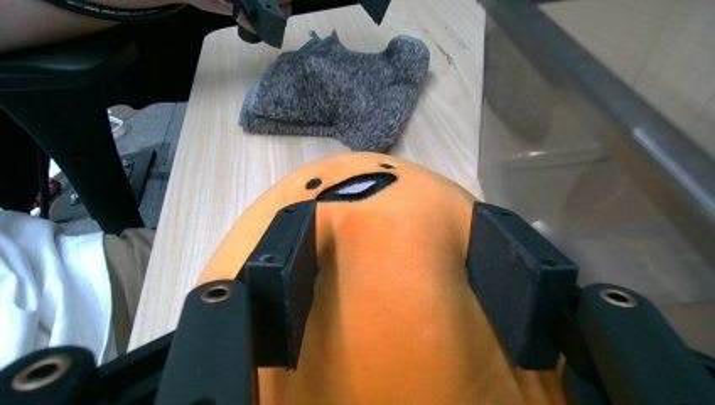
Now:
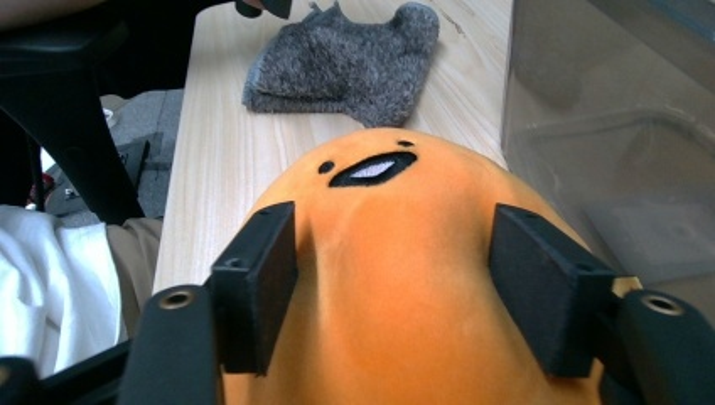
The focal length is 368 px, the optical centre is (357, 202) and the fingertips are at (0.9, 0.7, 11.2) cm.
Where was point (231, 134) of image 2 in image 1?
[227, 153]
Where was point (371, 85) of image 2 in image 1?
[359, 113]
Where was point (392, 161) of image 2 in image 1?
[374, 180]
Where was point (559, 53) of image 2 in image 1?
[530, 89]
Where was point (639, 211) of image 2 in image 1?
[603, 244]
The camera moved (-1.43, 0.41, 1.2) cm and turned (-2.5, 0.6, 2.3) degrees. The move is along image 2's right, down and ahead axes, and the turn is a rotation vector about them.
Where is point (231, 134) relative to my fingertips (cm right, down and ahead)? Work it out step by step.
Same point in image 1: (227, 153)
Lens distortion: small, but there's too little parallax to triangulate reliably
Depth ~ 28.6 cm
Right of the camera = (x - centre x) * depth / focal length = (231 - 357) * 28.6 / 368 = -9.8 cm
Down from the camera = (y - centre y) * depth / focal length = (134 - 202) * 28.6 / 368 = -5.3 cm
Offset = (right, down, depth) - fingertips = (-9.8, -5.3, 28.6) - (0.9, 0.7, 11.2) = (-10.7, -6.0, 17.4) cm
Between the fingers? no
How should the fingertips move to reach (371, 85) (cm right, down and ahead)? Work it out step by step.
Same point in image 1: (359, 113)
Lens distortion: small
Corrected for the turn = (359, 113) rotated by (2.5, -0.6, -2.3) degrees = (351, 96)
Shift in x = 351 - 371 = -20 px
Pixels from centre = 351 - 357 = -6 px
Depth = (focal length * move right - pixels from centre * move ahead) / shift = (368 * (-1.43) - (-6) * 1.2) / (-20) = (-526.24 - (-7.2)) / (-20) = -519.04 / (-20) = 26.0 cm
Right of the camera = (x - centre x) * depth / focal length = (371 - 357) * 26.0 / 368 = 1.0 cm
Down from the camera = (y - centre y) * depth / focal length = (85 - 202) * 26.0 / 368 = -8.3 cm
Offset = (right, down, depth) - fingertips = (1.0, -8.3, 26.0) - (0.9, 0.7, 11.2) = (0.1, -9.0, 14.8) cm
Between the fingers? no
